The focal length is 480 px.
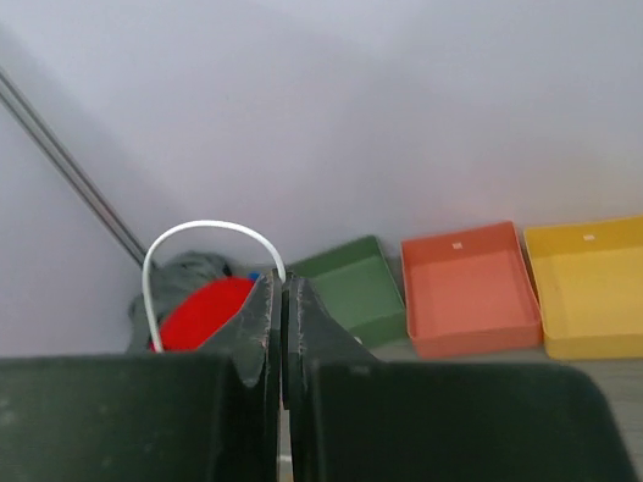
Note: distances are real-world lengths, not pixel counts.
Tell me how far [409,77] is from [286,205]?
0.331 metres

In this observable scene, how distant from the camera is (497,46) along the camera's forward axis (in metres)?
0.587

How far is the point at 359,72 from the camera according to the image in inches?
25.64

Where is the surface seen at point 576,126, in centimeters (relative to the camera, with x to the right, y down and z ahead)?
(33.7, -15.2, 64.1)

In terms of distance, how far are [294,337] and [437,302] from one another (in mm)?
738

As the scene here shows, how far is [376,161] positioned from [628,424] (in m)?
0.474

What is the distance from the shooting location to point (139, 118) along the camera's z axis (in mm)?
795

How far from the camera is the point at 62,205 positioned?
895 millimetres

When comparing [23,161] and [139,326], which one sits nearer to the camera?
[23,161]

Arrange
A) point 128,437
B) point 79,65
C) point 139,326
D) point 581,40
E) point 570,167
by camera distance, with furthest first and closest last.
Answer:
point 139,326 → point 79,65 → point 570,167 → point 581,40 → point 128,437

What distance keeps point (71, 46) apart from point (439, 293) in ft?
2.342

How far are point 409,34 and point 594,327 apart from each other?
47.4 centimetres

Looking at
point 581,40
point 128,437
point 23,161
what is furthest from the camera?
point 23,161

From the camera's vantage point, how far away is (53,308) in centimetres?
86.4

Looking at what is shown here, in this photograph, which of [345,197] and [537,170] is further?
[345,197]

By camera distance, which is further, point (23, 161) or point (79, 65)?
point (23, 161)

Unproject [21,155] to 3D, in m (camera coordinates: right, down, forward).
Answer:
(-0.538, -0.153, 0.820)

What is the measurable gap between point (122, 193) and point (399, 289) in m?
0.575

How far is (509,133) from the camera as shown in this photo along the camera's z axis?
26.43 inches

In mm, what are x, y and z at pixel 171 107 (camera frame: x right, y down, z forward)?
(-246, -218, 764)

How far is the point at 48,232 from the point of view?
862 millimetres

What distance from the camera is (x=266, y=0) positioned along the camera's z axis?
60.3 cm

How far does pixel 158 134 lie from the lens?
81.2 cm
